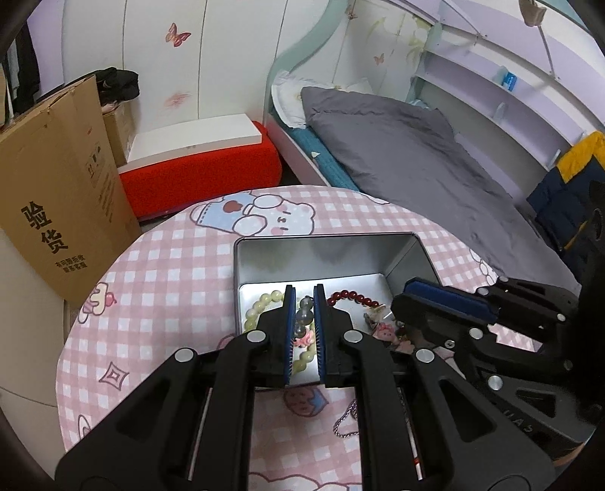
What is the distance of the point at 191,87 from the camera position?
35.64 inches

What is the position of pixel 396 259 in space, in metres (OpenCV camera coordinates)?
(0.084, 0.024, 0.201)

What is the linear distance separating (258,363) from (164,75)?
1.256m

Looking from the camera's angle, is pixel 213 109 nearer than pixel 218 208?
No

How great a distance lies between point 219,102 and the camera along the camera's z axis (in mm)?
1050

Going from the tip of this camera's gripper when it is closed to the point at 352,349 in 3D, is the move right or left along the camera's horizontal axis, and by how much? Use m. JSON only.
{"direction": "right", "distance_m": 0.017}

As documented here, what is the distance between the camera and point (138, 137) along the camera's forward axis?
0.889 m

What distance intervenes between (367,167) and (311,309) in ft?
2.417

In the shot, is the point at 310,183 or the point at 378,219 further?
the point at 310,183

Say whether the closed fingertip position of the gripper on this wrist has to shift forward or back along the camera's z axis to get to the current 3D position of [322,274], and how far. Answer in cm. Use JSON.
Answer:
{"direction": "forward", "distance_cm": 7.2}

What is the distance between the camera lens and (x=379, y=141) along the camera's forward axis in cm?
89.7

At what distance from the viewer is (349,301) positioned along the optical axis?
0.658ft

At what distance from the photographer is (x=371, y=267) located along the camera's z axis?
0.210 m

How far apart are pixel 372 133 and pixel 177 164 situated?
33.31 inches

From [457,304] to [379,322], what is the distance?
88mm

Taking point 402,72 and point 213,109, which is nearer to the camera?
point 213,109

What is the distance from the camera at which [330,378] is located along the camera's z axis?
0.066 m

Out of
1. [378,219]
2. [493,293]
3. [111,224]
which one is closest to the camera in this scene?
[493,293]

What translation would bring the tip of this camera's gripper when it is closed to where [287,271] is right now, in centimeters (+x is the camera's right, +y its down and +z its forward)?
(-1.3, -0.4, 5.5)

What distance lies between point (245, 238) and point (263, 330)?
0.236 ft

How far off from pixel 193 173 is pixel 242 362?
1.016 meters

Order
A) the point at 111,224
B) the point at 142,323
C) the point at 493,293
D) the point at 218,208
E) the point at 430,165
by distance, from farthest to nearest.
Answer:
the point at 430,165
the point at 111,224
the point at 218,208
the point at 142,323
the point at 493,293

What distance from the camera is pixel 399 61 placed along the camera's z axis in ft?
3.984

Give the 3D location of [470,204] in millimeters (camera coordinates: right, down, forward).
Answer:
(646, -110, 733)

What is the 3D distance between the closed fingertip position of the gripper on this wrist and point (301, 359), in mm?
73

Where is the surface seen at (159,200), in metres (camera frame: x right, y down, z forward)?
(-0.657, -0.148, 0.916)

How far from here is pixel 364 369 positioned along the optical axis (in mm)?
61
